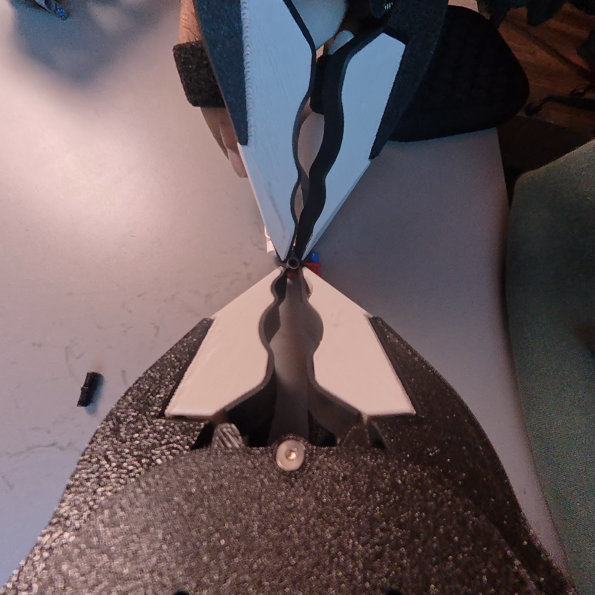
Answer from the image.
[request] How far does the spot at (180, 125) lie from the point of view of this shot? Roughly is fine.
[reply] approximately 17 centimetres
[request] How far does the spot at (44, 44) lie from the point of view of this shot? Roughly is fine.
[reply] approximately 17 centimetres
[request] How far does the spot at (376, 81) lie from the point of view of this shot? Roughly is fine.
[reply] approximately 10 centimetres
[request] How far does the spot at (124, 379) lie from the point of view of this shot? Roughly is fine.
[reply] approximately 13 centimetres
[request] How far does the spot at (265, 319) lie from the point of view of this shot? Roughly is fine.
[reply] approximately 10 centimetres
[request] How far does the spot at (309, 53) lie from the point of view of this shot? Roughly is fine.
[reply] approximately 9 centimetres
